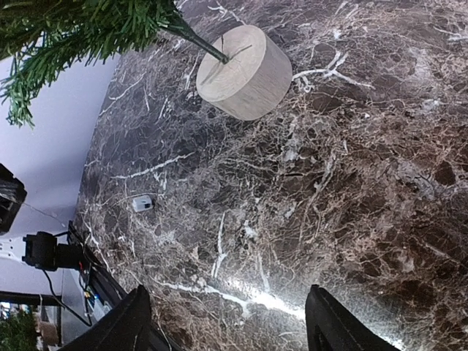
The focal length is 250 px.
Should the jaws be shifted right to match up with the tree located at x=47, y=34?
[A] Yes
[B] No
[B]
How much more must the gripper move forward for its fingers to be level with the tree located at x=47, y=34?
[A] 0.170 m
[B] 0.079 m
[B]
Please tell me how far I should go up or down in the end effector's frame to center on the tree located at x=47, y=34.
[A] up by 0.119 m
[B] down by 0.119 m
[A]
